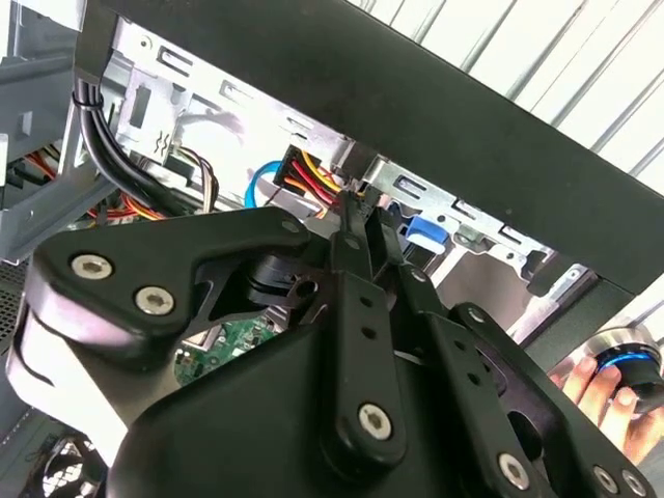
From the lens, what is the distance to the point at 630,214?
0.477ft

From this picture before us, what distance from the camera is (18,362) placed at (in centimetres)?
8.0

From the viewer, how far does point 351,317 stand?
8.5 cm

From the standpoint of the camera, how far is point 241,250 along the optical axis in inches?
3.93

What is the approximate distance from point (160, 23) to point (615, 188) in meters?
0.160

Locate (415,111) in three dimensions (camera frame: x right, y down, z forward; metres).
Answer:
(0.027, -0.044, 0.133)

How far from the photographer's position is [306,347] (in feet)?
0.271

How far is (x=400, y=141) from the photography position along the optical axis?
0.138 meters

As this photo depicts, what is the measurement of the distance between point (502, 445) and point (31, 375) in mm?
89

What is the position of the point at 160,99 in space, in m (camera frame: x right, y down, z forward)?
(-0.104, -0.089, 0.247)

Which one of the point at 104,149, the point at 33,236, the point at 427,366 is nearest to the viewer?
the point at 427,366

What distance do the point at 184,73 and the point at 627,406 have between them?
0.424 metres

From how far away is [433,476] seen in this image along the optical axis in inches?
2.70

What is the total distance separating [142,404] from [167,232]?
37 millimetres

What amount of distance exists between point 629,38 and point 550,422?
0.292 m

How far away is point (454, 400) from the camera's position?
7.9cm

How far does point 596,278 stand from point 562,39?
0.638 feet

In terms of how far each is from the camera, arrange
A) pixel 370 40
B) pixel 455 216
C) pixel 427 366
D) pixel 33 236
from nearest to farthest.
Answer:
pixel 427 366, pixel 370 40, pixel 455 216, pixel 33 236

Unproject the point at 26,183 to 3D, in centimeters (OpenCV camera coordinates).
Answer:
(-25.1, -5.2, 33.5)

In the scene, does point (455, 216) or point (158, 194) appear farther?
point (158, 194)

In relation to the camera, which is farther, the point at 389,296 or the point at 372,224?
the point at 372,224

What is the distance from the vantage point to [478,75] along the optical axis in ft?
0.944

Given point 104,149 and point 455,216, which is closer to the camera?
point 455,216
